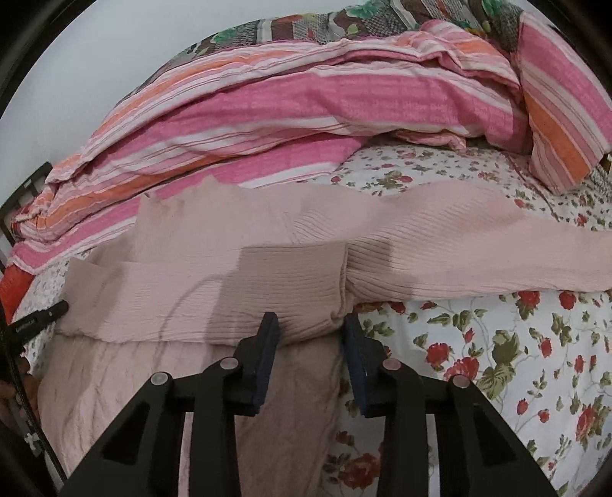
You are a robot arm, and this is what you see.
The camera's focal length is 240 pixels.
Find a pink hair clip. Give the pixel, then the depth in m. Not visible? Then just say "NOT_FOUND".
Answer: NOT_FOUND
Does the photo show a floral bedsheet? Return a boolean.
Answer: true
